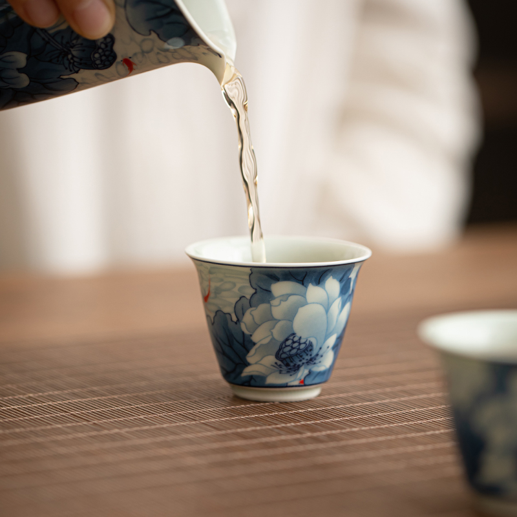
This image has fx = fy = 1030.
what depth is the blue and white porcelain cup seen at (276, 311) at Answer: Roughly 0.358 meters from the viewpoint.
How far is the cup rim seen at (279, 265) from where the picture was taken? Answer: 0.351 meters from the camera.
What distance separates the cup foot seen at (276, 393) from the camera? Answer: Roughly 0.366 meters.
Need the closer of the spot at (376, 444) and the spot at (200, 17) to the camera. Answer: I'd say the spot at (376, 444).
How far is the spot at (200, 17) away from the cup rim seen at (279, 265)? Answer: My estimate is 0.109 meters.
Report the depth value at the spot at (47, 45). Answer: Looks like 0.357 meters.
What's the distance to the spot at (28, 89) from the camera position? Answer: I'd say 0.375 meters.
What is the Euclidean distance between the blue and white porcelain cup seen at (276, 311) and the cup foot seen at (276, 393)? Answer: Roughly 0.030 meters.
